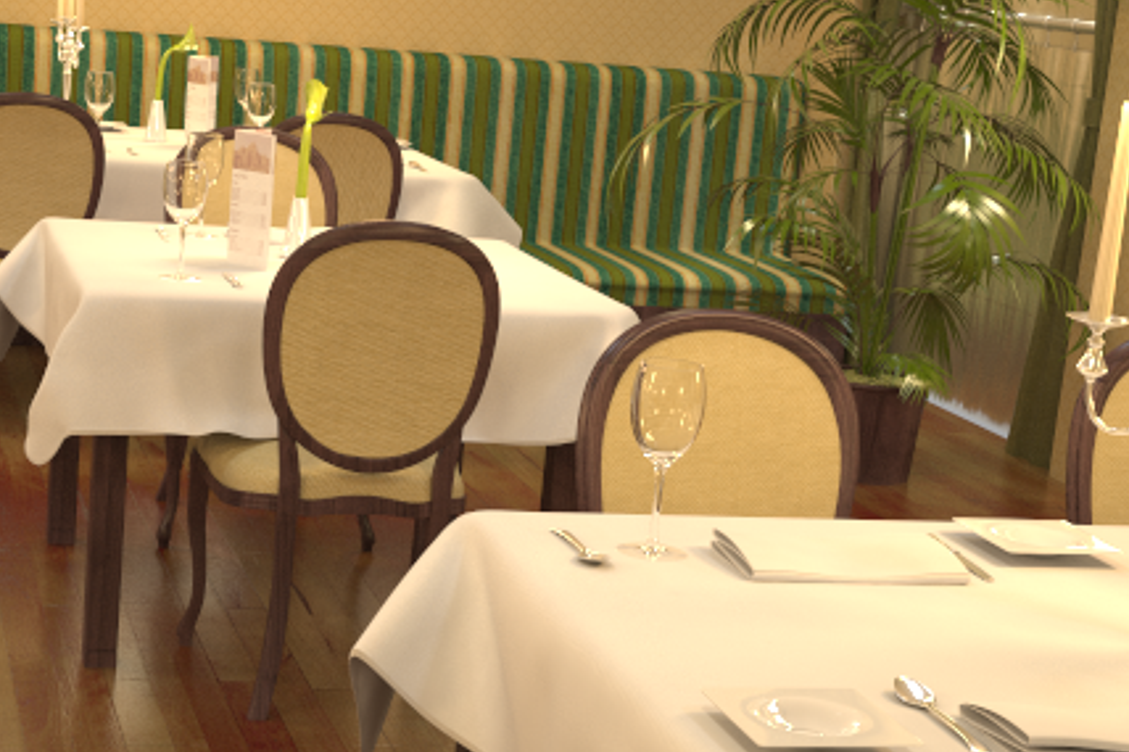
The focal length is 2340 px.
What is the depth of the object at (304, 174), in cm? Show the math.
Edges: (317, 78), (297, 247)
Actual span ≈ 36.4 cm
Apparent span = √((317 − 297)² + (247 − 78)²) = 170 px
Depth = focal length × actual span / apparent span = 2340 × 36.4 / 170 = 501.0 cm
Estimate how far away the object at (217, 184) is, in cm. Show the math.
Edges: (213, 129), (218, 227)
Actual span ≈ 21.7 cm
Apparent span = √((218 − 213)² + (227 − 129)²) = 98 px
Depth = focal length × actual span / apparent span = 2340 × 21.7 / 98 = 518.1 cm
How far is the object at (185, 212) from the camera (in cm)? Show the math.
Edges: (204, 154), (171, 273)
Actual span ≈ 24.2 cm
Apparent span = √((204 − 171)² + (273 − 154)²) = 123 px
Depth = focal length × actual span / apparent span = 2340 × 24.2 / 123 = 460.4 cm
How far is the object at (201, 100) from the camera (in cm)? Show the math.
Edges: (202, 55), (201, 133)
Actual span ≈ 24.2 cm
Apparent span = √((202 − 201)² + (133 − 55)²) = 78 px
Depth = focal length × actual span / apparent span = 2340 × 24.2 / 78 = 726.0 cm
